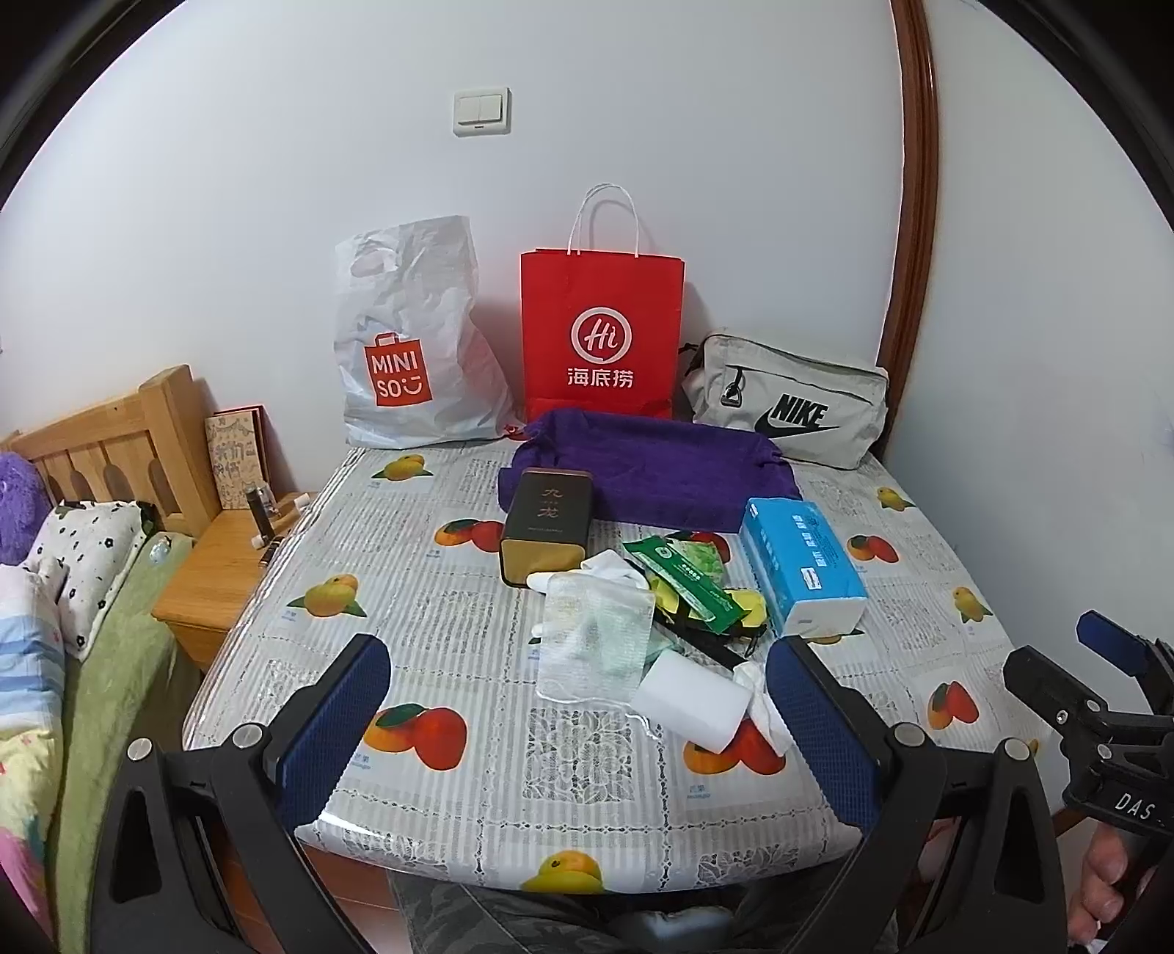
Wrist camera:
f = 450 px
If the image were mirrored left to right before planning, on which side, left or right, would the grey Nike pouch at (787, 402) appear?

Left

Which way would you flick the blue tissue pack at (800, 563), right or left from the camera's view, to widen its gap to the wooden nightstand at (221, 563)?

Right

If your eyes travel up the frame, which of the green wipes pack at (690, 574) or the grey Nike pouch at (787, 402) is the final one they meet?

The grey Nike pouch

